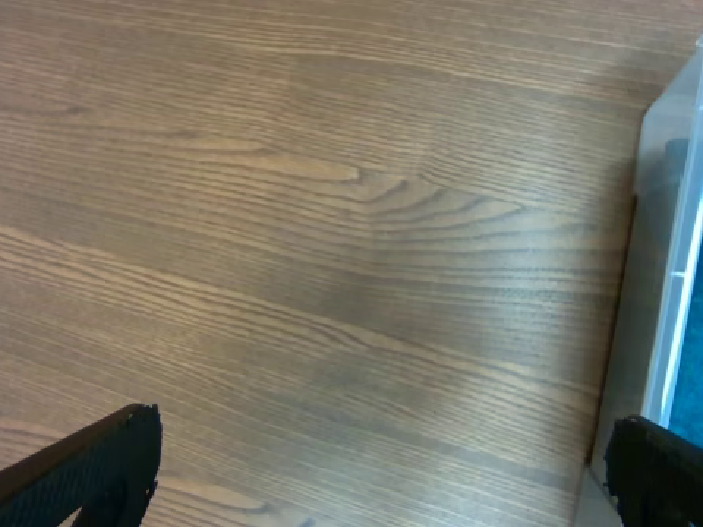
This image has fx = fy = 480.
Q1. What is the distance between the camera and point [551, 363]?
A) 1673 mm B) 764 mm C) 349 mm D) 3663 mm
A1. C

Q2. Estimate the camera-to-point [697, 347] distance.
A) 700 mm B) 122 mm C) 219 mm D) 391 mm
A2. C

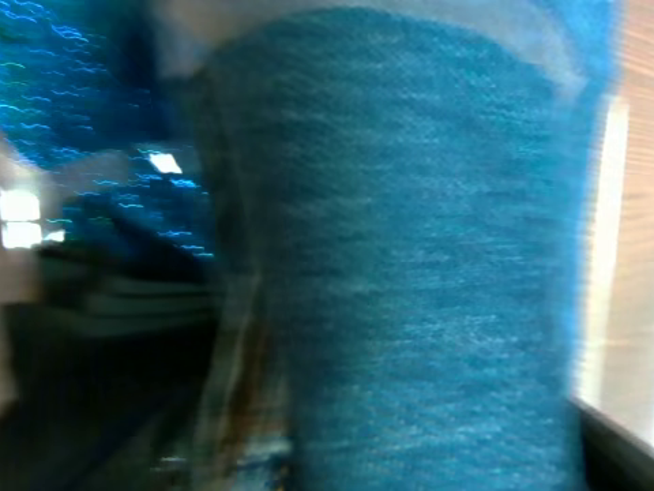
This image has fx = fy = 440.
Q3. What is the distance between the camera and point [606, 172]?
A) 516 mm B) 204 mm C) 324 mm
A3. C

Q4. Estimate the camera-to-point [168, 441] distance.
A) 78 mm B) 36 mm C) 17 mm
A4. A

